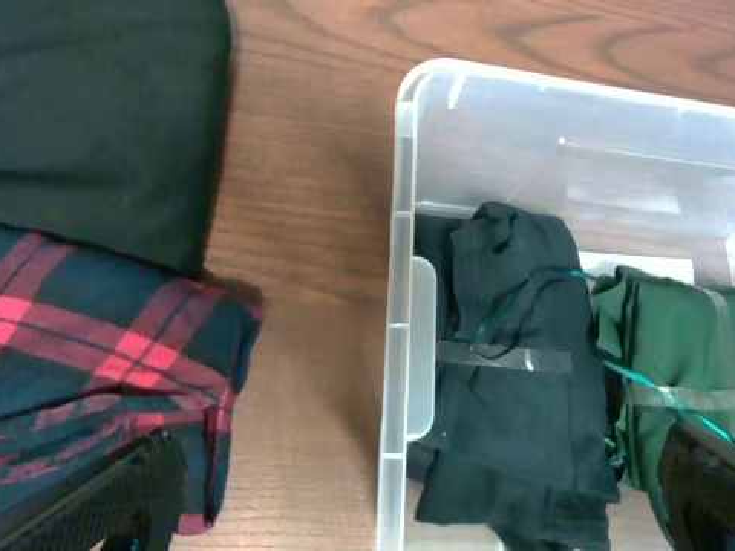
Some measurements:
**Question:** If the plaid at (83, 351) were removed, would the number of items to the left of the gripper, from the camera's view, go down?
**Answer:** yes

**Question:** If this photo were rotated a quarter turn anticlockwise, which part would the black garment at (74, 89) end up in, bottom or top?
**Answer:** bottom

**Question:** Is the horizontal gap from the green garment at (700, 337) to the left edge bigger than half the image width?
**Answer:** yes

**Question:** If the image centre were the origin and the x-axis pointed left, would the black garment at (74, 89)'s x value be negative or positive?
**Answer:** positive

